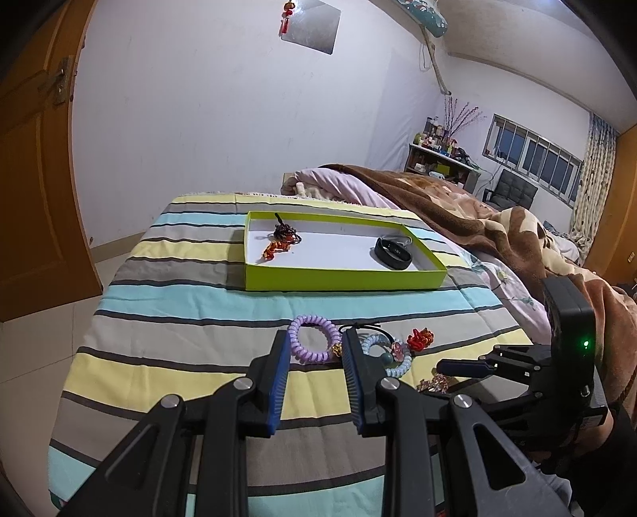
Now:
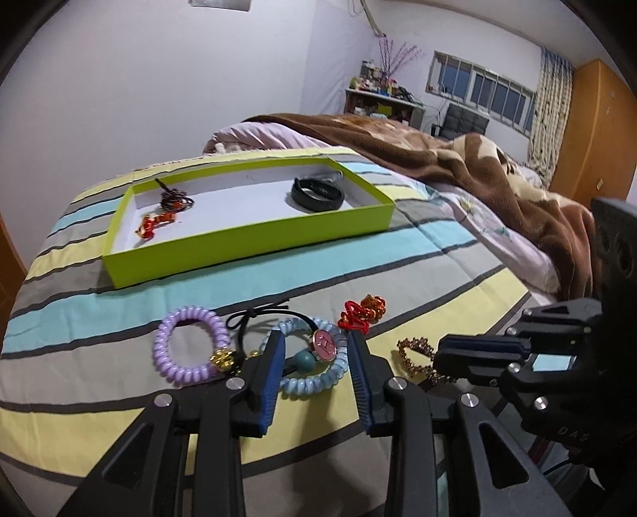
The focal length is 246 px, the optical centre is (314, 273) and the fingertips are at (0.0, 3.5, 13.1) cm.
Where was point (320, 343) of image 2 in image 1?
[396, 351]
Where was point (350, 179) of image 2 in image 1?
[416, 245]
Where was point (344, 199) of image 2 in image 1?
[411, 261]
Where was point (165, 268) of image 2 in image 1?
[287, 285]
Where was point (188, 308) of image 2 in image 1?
[312, 316]
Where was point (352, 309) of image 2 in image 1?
[415, 334]
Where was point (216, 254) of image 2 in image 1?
[324, 284]
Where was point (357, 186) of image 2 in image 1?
[421, 252]
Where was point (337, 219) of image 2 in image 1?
[406, 276]
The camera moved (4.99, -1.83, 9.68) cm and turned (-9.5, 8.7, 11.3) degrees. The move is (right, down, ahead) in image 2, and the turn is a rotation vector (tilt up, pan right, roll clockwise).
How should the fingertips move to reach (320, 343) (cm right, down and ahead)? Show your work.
Match in image 1: (396, 351)
Lens distortion: small
Without the rotation = (396, 351) rotated by (9.5, -8.7, -11.3) degrees = (363, 293)
Parallax in y = 293 - 343 = -50 px
Pixels from centre = 293 - 273 = 20 px
Depth = (focal length × move down - pixels from centre × move ahead) / parallax = (246 × (-1.83) - 20 × 9.68) / (-50) = (-450.18 - 193.6) / (-50) = -643.78 / (-50) = 12.9 cm
Right of the camera ≈ 0.4 cm
Down from the camera ≈ 3.8 cm
Offset = (right, down, depth) - fingertips = (0.4, 3.8, 12.9) - (0.0, 3.5, 13.1) = (0.4, 0.3, -0.2) cm
Between the fingers? yes
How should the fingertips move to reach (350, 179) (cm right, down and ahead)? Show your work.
Match in image 1: (416, 245)
Lens distortion: too large to triangulate
Depth ≈ 30.0 cm
Right of the camera ≈ 4.7 cm
Down from the camera ≈ -12.3 cm
Offset = (right, down, depth) - fingertips = (4.7, -12.3, 30.0) - (0.0, 3.5, 13.1) = (4.7, -15.8, 16.9) cm
Between the fingers? no
